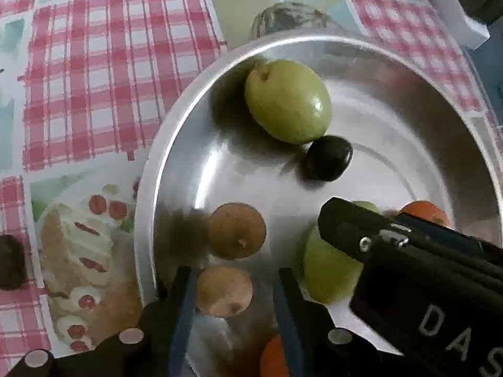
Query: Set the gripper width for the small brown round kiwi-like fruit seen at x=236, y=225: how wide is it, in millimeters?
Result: 26 millimeters
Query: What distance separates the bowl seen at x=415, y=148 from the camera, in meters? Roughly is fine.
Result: 0.20 meters
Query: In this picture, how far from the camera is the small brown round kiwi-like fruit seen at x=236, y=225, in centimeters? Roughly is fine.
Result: 14 centimeters
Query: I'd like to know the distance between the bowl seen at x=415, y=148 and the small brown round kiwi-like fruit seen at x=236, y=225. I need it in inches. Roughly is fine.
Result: 6 inches
